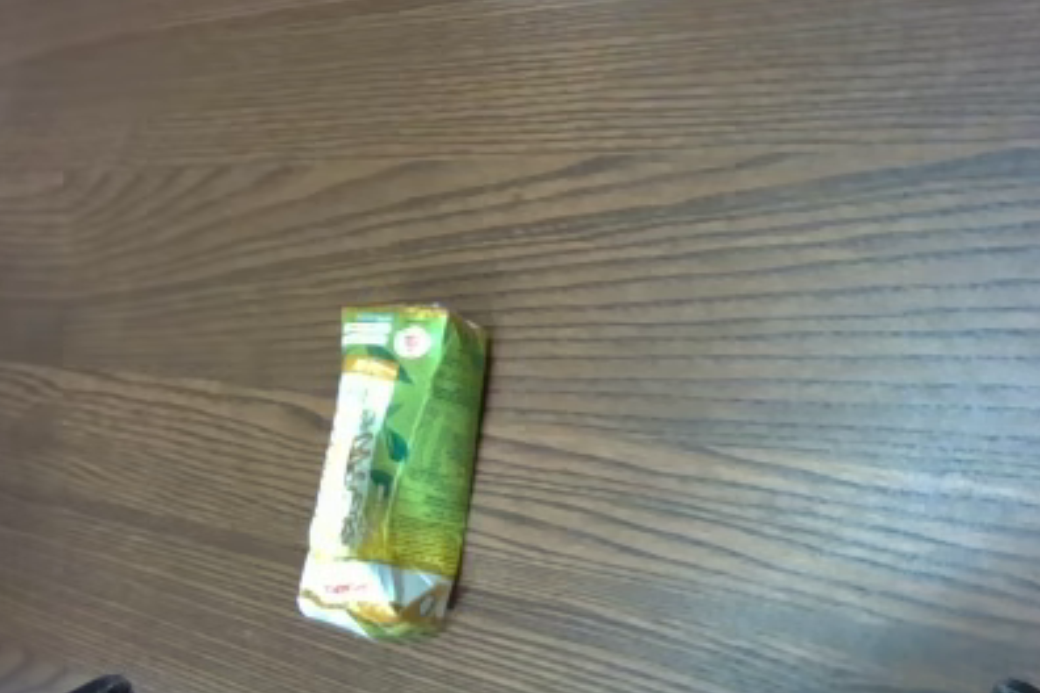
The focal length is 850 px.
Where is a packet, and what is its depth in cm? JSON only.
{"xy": [390, 521], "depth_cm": 34.1}
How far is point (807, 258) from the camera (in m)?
0.327
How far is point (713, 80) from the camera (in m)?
0.356
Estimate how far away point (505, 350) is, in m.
0.376
